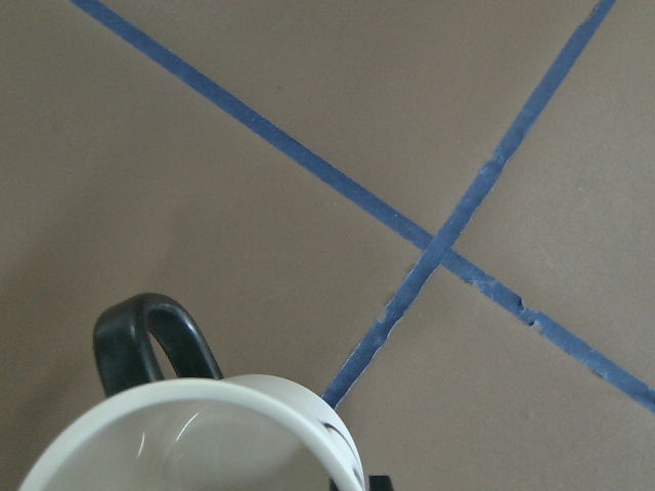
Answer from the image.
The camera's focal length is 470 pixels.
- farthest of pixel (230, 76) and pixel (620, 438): Pixel (230, 76).
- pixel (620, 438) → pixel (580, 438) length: 2 cm.
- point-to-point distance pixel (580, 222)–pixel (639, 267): 3 cm.
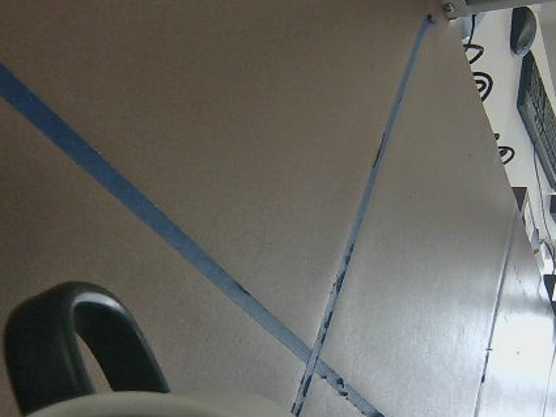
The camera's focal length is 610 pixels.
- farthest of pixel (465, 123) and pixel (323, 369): Pixel (465, 123).
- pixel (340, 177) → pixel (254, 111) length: 11 cm.
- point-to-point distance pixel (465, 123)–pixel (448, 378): 28 cm.
